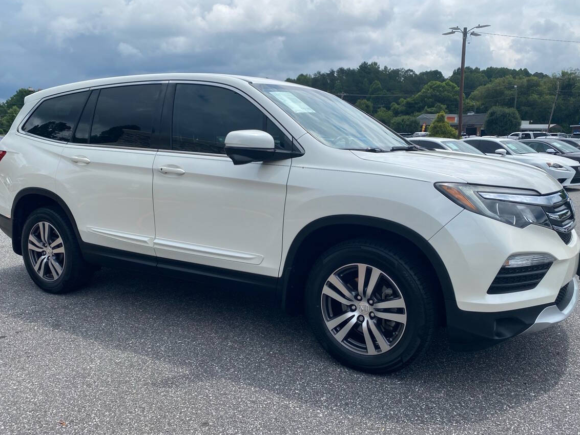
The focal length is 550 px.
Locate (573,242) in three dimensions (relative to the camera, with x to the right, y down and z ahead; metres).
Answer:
(1.74, 0.15, 3.35)

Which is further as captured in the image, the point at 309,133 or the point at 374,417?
the point at 309,133

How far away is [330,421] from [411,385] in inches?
25.6

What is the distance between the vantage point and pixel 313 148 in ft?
11.4

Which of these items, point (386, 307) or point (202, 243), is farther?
point (202, 243)

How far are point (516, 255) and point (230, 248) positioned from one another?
1816 millimetres

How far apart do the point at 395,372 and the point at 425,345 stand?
31 centimetres

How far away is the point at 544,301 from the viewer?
120 inches

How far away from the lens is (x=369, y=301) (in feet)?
10.7

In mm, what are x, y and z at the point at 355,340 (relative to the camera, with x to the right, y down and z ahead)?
(412, 776, 3436)

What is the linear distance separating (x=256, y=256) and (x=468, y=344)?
4.70 feet

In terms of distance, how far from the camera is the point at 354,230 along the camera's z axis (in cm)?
339

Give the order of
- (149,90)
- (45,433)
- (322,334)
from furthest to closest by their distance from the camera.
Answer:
(149,90), (322,334), (45,433)

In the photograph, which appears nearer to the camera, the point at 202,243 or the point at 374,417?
the point at 374,417

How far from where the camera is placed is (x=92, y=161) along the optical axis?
14.5 ft

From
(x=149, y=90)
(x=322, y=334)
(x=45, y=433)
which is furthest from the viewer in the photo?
(x=149, y=90)

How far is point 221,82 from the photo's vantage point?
3.99 m

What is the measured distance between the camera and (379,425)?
2814mm

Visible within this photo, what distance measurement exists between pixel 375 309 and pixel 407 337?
25 centimetres

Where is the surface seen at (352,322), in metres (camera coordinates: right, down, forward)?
(0.38, 0.65, 3.36)

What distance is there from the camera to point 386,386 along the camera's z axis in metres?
3.22

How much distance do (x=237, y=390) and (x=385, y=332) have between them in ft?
3.10

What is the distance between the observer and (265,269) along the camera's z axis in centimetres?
362
